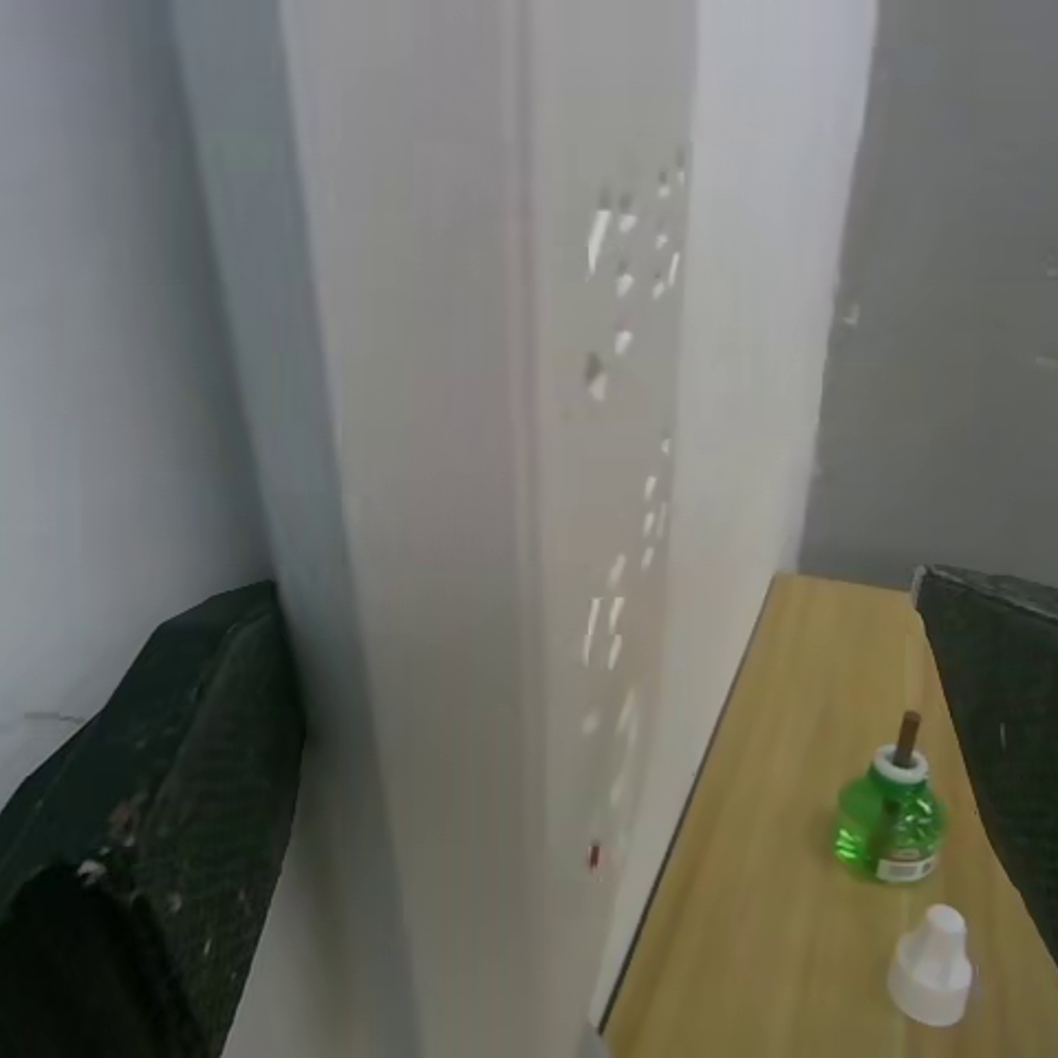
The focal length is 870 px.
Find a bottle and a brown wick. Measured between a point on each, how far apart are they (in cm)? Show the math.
Bottle: at (889, 810), depth ≈ 34.6 cm
Brown wick: at (902, 754), depth ≈ 34.5 cm
Offset across the image ≈ 2.3 cm
Depth offset = 34.6 - 34.5 = 0.1 cm
Total distance = √(offset across the image² + depth offset²) = √(2.3² + 0.1²) = 2.3 cm
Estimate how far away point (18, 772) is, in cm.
7.7
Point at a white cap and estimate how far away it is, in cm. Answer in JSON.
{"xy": [929, 981], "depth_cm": 29.5}
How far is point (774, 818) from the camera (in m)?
0.392
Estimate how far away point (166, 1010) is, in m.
0.063
